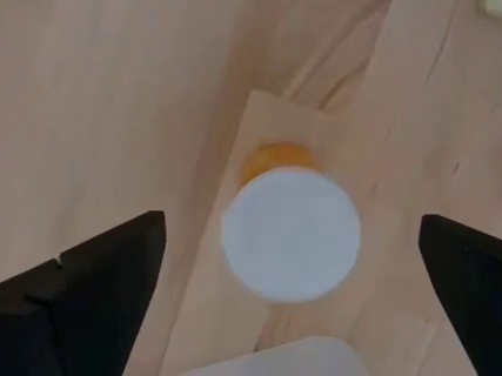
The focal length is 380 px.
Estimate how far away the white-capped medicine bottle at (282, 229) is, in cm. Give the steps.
Actual span ≈ 4.5 cm
Edges: (232, 272), (336, 183)
Span in the image = √((336 - 232)² + (272 - 183)²) = 137 px
Distance from the camera = focal length · actual span / span in the image = 380 · 4.5 / 137 = 12.5 cm
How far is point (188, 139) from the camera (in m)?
0.183
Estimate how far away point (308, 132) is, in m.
0.184
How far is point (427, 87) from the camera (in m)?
0.180
